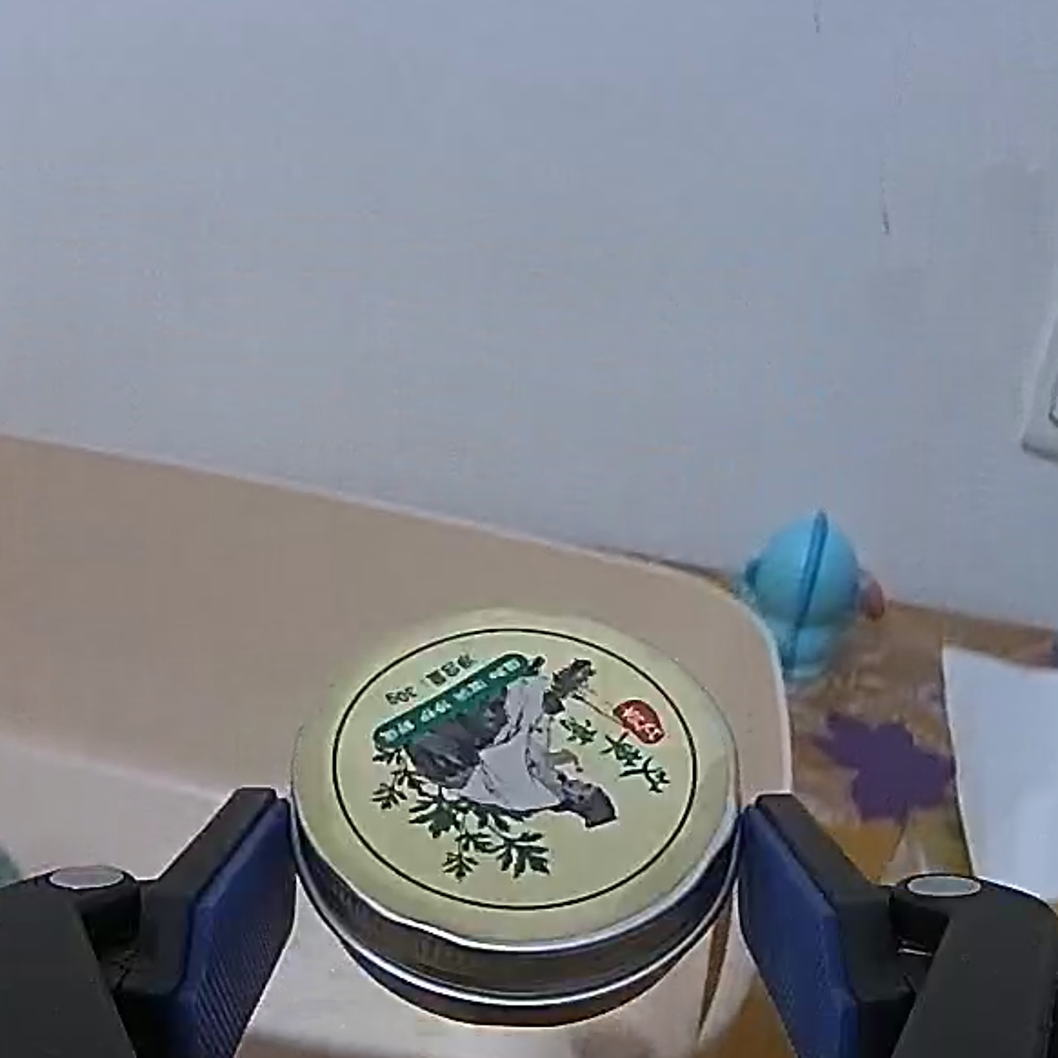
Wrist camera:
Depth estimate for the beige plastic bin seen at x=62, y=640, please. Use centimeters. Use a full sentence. In camera coordinates, the beige plastic bin seen at x=62, y=640 has a depth of 43 cm.
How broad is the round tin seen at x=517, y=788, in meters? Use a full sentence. Edge to edge, the round tin seen at x=517, y=788 spans 0.04 m.
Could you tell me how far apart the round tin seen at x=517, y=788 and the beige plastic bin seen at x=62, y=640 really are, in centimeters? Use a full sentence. distance from the round tin seen at x=517, y=788 to the beige plastic bin seen at x=62, y=640 is roughly 33 cm
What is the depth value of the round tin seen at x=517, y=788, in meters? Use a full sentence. The round tin seen at x=517, y=788 has a depth from the camera of 0.14 m.
